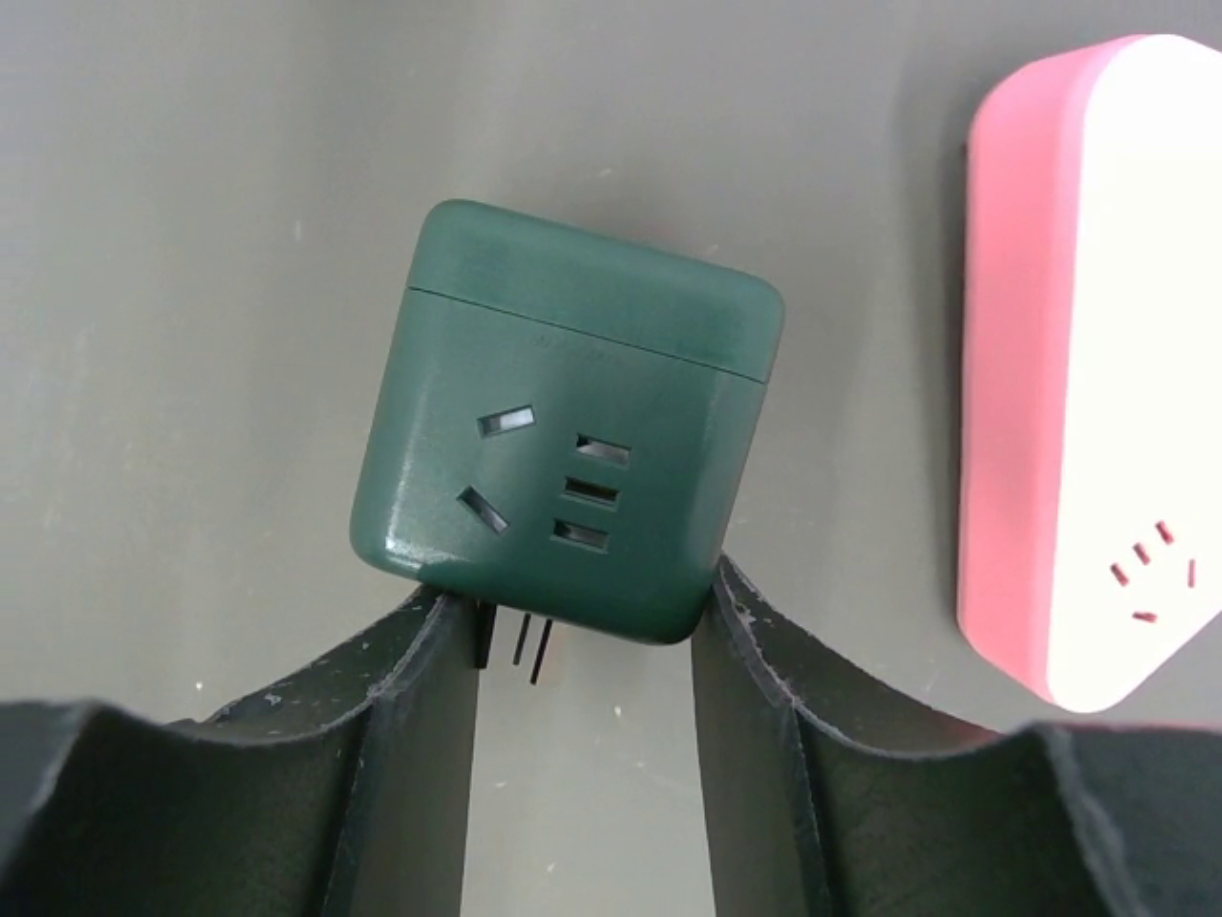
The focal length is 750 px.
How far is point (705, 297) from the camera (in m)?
0.113
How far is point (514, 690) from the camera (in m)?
0.104
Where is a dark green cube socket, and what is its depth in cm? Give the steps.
Position in the image: (568, 440)
Endpoints: (385, 378), (739, 472)
Apparent size = √((739 − 385)² + (472 − 378)²) = 366 px
Real size ≈ 5.6 cm
Distance = focal length × real size ÷ apparent size = 750 × 5.6 ÷ 366 = 11.5 cm
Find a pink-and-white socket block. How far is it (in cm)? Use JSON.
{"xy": [1089, 373], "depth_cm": 14.2}
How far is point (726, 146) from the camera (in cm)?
17.1
